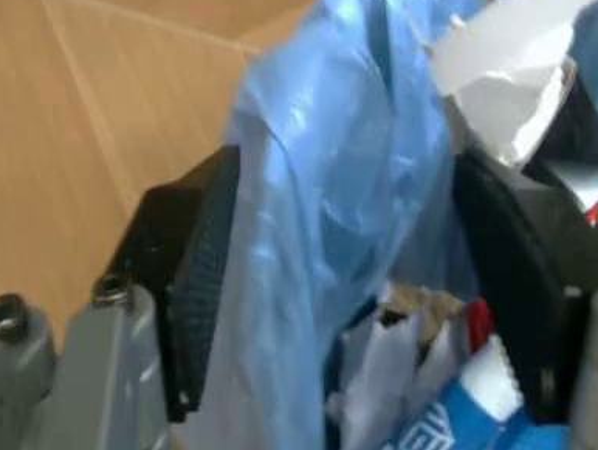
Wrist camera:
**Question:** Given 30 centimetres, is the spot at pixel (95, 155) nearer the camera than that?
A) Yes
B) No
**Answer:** B

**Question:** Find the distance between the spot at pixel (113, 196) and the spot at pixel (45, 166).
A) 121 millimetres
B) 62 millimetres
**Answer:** B

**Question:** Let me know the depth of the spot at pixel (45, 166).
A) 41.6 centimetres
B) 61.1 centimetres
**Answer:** A

